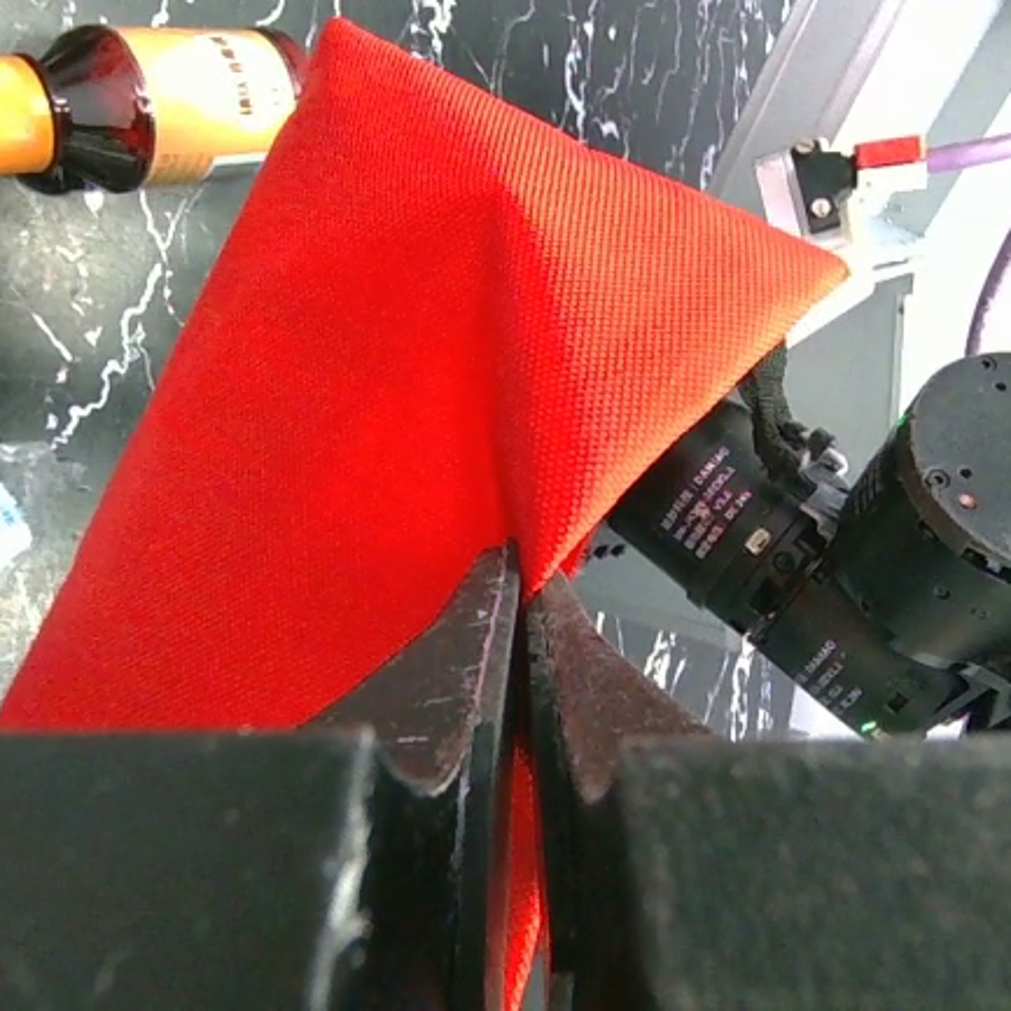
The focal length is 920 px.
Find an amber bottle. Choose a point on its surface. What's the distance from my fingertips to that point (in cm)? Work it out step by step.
Where the fingertips would meet: pixel (520, 573), depth ≈ 14.9 cm
Amber bottle: pixel (124, 106), depth ≈ 24.2 cm
Ahead = object depth − fingertip depth = 24.2 − 14.9 = 9.3 cm
Right of the fingertips ≈ -10.7 cm
Down from the fingertips ≈ -11.2 cm
Straight-line distance = √(ahead² + right² + down²) = √(9.3² + (-10.7)² + (-11.2)²) = 18.1 cm
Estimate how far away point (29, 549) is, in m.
0.277
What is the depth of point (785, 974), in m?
0.028
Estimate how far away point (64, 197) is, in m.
0.271
